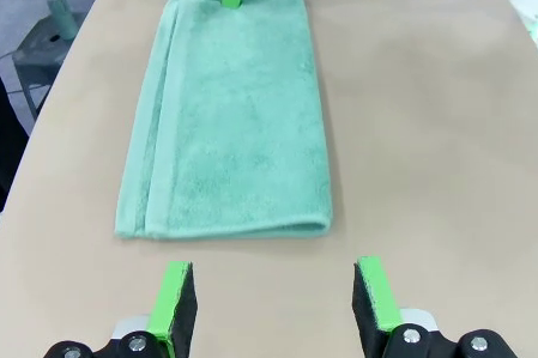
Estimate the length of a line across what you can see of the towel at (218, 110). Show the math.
Actual span ≈ 18.3 cm
Edge pixels: (137, 112), (320, 108)
Span in the image = √((320 - 137)² + (112 - 108)²) = 183 px
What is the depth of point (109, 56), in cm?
47.7
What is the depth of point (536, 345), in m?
0.280
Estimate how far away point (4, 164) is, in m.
0.895
